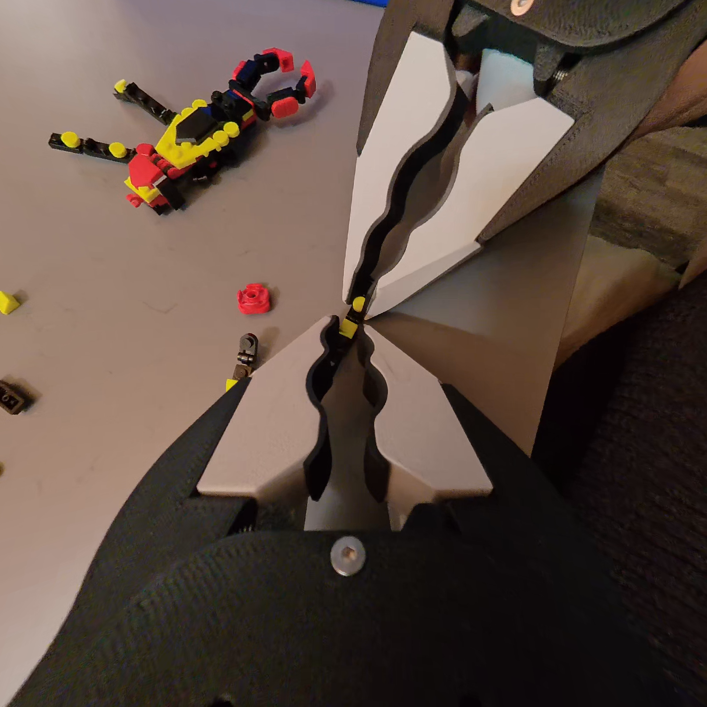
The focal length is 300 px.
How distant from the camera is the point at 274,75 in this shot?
19.7cm

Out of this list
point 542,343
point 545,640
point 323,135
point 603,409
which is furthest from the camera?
point 323,135

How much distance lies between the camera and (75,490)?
0.443 feet

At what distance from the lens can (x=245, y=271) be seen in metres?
0.164

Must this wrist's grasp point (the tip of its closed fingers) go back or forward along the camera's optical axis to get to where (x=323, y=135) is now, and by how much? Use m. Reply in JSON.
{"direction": "forward", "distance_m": 0.034}

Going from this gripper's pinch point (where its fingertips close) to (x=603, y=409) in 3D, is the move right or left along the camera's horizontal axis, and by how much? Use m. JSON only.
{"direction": "right", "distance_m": 0.115}

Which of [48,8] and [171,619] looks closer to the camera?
[171,619]

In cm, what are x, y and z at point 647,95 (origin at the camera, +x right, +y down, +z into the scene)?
(7.8, -6.8, 7.9)

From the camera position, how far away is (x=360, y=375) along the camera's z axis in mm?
152

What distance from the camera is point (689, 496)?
0.343 ft

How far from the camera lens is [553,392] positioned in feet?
0.540

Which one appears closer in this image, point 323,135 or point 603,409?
point 603,409

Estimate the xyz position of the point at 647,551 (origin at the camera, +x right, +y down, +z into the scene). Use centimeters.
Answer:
(10.3, 6.9, 10.4)

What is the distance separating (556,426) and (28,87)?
0.373 metres

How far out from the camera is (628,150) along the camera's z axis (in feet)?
3.574

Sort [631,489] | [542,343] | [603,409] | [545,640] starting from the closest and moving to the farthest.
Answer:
[545,640], [631,489], [603,409], [542,343]

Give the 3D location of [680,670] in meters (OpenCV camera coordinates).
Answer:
(0.101, 0.098, 0.091)

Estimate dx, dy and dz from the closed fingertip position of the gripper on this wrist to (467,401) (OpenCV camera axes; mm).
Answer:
(34, 29, -65)

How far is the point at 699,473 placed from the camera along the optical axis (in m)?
0.106

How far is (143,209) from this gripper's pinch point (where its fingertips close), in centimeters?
13.9

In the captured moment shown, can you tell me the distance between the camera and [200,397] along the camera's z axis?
5.79 inches

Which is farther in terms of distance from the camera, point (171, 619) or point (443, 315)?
point (443, 315)

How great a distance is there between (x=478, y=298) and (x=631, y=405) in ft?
0.267

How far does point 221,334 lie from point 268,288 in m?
0.035

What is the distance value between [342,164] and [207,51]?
5.02 inches

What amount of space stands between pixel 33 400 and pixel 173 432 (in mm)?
70

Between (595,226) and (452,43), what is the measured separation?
49.13 inches
